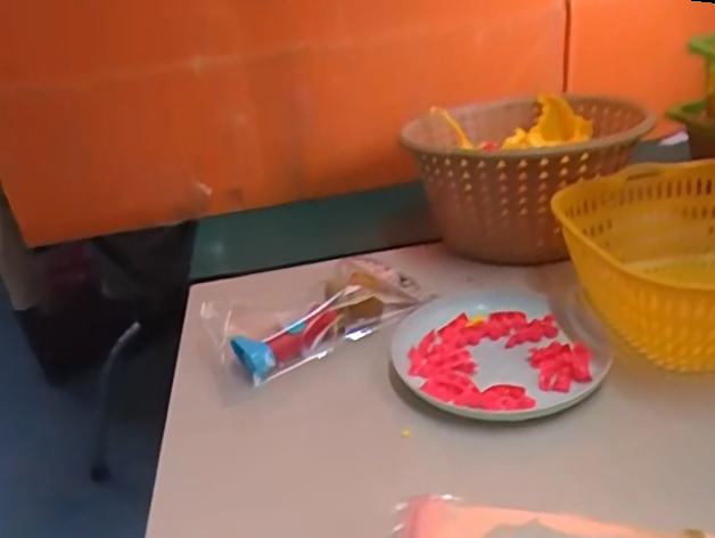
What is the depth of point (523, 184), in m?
0.58
